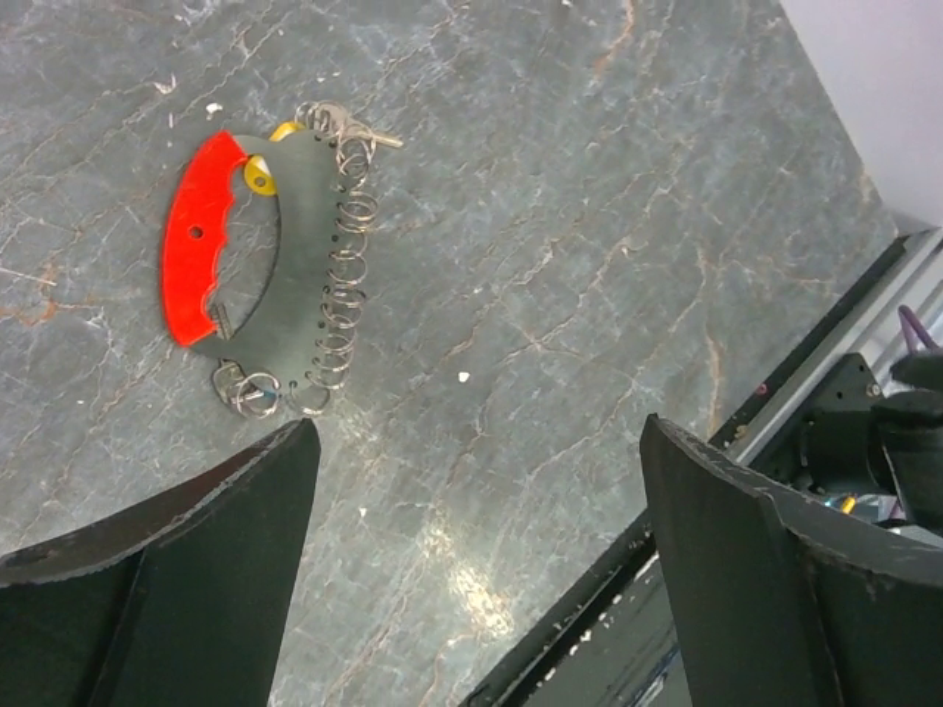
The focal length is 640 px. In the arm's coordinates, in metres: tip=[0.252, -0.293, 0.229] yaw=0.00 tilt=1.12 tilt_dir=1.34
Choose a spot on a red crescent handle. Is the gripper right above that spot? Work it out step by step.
Red crescent handle: at (202, 198)
Going straight down, the gripper lands at: (310, 458)
Error right in the picture ≈ -0.064 m
Error up in the picture ≈ 0.133 m
Picture right, in the arm's axes = (cos(yaw), sin(yaw)) = (cos(0.00), sin(0.00)) = (1.000, 0.000)
Picture up, in the arm's axes = (-sin(yaw), cos(yaw)) = (0.000, 1.000)
Move = error right × picture right + error up × picture up = -0.064 × (1.000, 0.000) + 0.133 × (0.000, 1.000) = (-0.064, 0.133) m
Target = tip + move = (0.252, -0.293) + (-0.064, 0.133) = (0.188, -0.160) m
Distance to move = √((-0.064)² + 0.133²) = 0.148 m
Lined up (within 0.02 m)? 0.148 ≥ 0.02, so no
